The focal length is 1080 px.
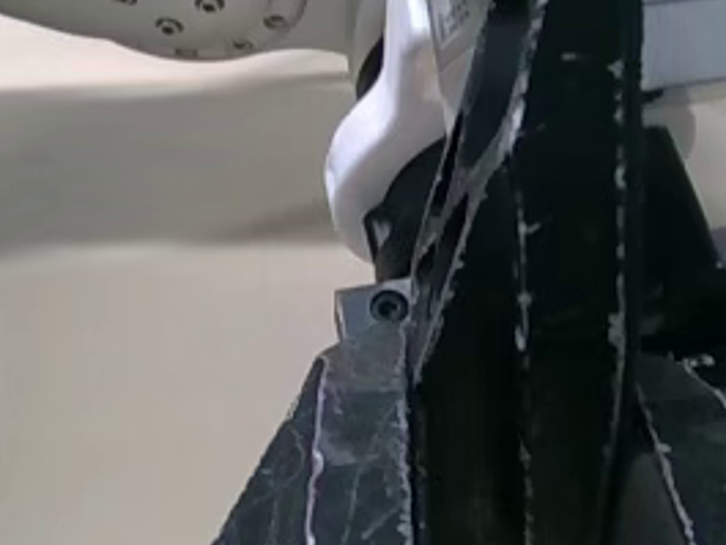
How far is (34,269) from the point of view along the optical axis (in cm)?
24.0

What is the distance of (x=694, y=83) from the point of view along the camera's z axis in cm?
11.2

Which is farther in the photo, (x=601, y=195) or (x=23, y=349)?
(x=23, y=349)

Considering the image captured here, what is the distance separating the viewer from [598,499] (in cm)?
7.6

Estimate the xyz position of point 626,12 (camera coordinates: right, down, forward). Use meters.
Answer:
(0.017, -0.017, 0.068)

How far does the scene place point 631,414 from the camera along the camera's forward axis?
75 millimetres

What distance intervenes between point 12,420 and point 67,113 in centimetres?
10.1

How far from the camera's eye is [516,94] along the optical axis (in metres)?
0.070

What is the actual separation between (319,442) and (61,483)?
135mm

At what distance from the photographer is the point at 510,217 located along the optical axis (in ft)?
0.230

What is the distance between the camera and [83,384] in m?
0.214

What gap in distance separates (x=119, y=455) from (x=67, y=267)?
2.20 inches

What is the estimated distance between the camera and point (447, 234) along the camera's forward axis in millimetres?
81

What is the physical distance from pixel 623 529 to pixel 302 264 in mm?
163

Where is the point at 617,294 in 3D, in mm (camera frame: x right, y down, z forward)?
(17, 1, 71)

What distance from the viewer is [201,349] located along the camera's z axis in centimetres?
21.9

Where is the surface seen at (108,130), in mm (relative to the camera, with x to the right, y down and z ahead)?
(-64, -36, 275)

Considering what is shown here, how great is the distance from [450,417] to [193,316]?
0.154m

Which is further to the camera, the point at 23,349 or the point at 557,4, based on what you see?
the point at 23,349
